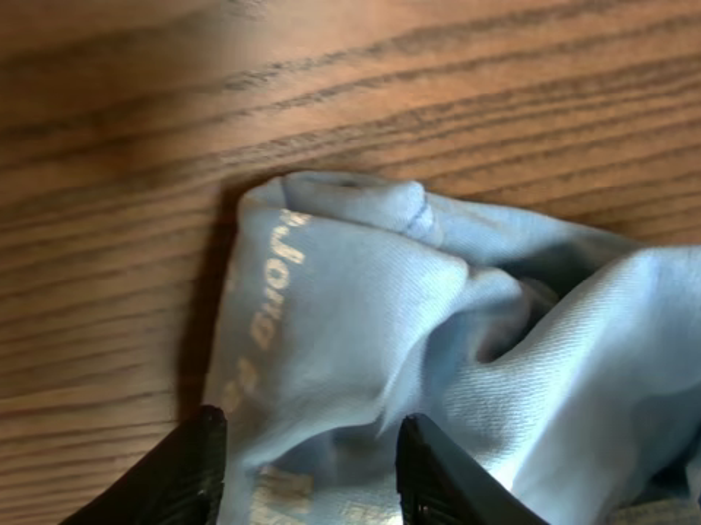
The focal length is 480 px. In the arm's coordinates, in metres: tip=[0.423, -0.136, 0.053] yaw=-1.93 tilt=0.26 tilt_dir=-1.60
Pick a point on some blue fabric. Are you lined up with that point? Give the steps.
Blue fabric: at (579, 343)
Going straight down, the gripper lands at: (280, 347)
Gap right in the picture ≈ 0.085 m
Gap up in the picture ≈ -0.004 m
Picture right, in the arm's axes = (cos(yaw), sin(yaw)) = (cos(-1.93), sin(-1.93)) = (-0.352, -0.936)
Picture up, in the arm's axes = (-sin(yaw), cos(yaw)) = (0.936, -0.352)
Move = gap right · picture right + gap up · picture up = 0.085 · (-0.352, -0.936) + (-0.004) · (0.936, -0.352) = (-0.034, -0.078) m
New position = tip + move = (0.423, -0.136) + (-0.034, -0.078) = (0.389, -0.214) m
Length of the move = √((-0.034)² + (-0.078)²) = 0.085 m
Lined up (within 0.02 m)? 0.085 ≥ 0.02, so no
